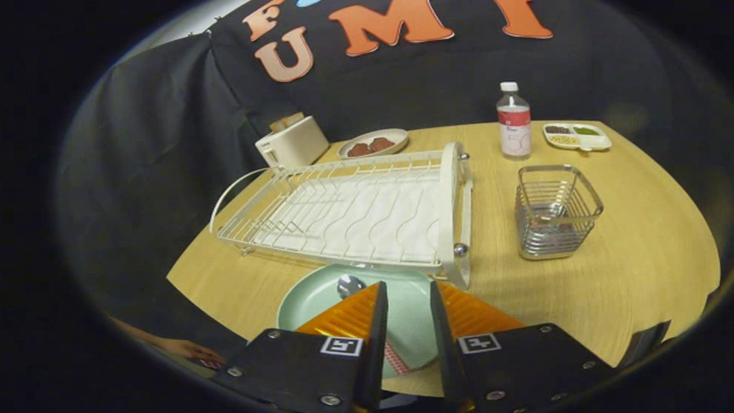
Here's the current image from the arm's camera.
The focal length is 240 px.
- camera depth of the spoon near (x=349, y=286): 27 cm
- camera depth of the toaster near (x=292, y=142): 63 cm
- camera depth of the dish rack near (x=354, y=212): 44 cm
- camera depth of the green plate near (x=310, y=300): 29 cm
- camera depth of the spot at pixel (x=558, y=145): 37 cm
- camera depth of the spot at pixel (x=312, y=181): 58 cm
